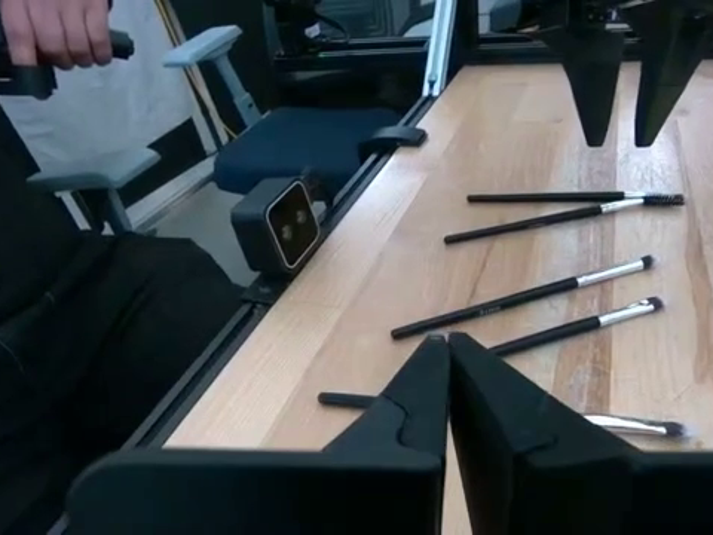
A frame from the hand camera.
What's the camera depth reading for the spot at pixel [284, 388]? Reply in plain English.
0.237 m, roughly.
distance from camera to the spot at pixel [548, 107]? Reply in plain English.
About 0.452 m.
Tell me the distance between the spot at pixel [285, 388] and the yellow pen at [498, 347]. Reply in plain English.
I can't find the yellow pen in this picture.
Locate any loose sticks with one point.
[528, 297]
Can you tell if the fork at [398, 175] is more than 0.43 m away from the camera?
This image doesn't seem to have a fork in it.
